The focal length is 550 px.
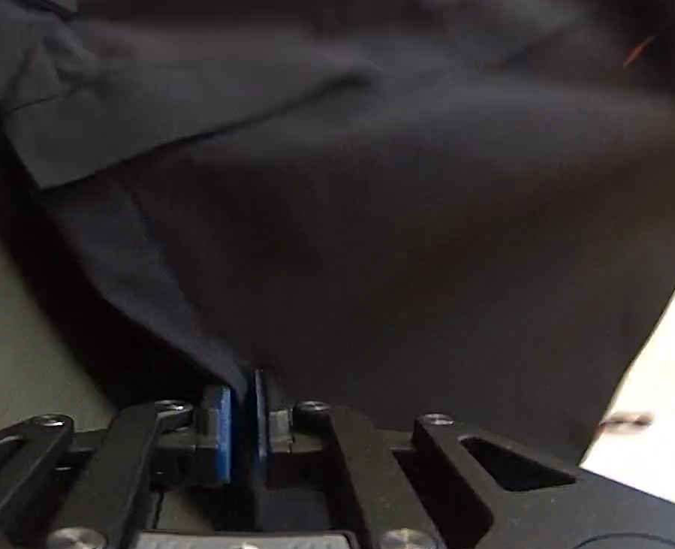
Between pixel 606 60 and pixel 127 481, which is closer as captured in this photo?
pixel 127 481

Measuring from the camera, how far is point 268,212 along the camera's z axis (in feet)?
0.647

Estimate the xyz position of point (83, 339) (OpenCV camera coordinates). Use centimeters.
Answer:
(-7.7, 2.0, 15.9)

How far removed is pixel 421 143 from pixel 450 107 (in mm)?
36

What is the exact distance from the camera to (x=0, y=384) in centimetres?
15.8

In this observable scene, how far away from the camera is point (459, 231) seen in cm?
22.0

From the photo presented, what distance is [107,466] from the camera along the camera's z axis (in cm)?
7.3

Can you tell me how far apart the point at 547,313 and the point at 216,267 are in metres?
0.135

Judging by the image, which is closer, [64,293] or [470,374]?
[64,293]

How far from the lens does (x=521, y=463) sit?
8.3 cm

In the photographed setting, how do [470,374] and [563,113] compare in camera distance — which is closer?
[470,374]

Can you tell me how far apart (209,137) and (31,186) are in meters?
0.068

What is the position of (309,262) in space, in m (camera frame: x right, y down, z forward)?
(-0.010, -0.004, 0.198)

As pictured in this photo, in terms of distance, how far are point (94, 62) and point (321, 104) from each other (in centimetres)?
9.5

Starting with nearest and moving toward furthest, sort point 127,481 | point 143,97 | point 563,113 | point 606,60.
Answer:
1. point 127,481
2. point 143,97
3. point 563,113
4. point 606,60

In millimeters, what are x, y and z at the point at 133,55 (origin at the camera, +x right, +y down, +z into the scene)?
(-82, -91, 209)

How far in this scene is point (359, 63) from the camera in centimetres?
24.3

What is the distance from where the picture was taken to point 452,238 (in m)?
0.218

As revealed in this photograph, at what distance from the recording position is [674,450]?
0.712 ft

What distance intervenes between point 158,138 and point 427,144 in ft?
0.354

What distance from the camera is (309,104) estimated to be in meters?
0.222

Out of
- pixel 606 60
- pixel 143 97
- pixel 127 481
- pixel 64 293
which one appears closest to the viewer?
pixel 127 481

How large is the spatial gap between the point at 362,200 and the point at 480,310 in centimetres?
6.2
